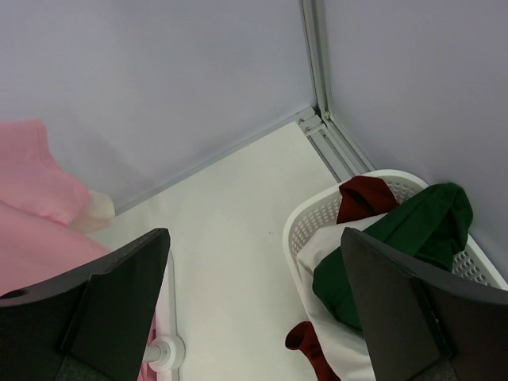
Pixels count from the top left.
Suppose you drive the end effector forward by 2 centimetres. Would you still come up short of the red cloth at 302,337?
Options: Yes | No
Yes
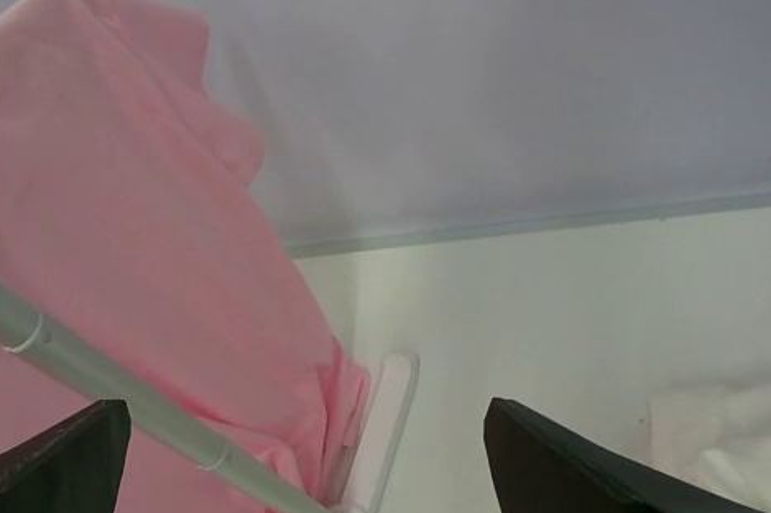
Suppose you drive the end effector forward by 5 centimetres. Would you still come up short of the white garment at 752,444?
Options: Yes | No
Yes
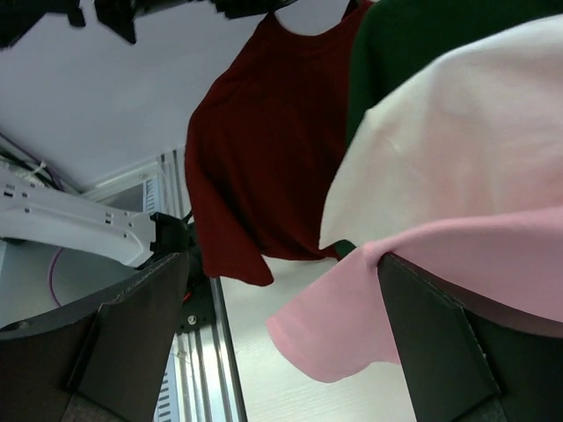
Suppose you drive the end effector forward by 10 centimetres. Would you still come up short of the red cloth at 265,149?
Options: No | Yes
Yes
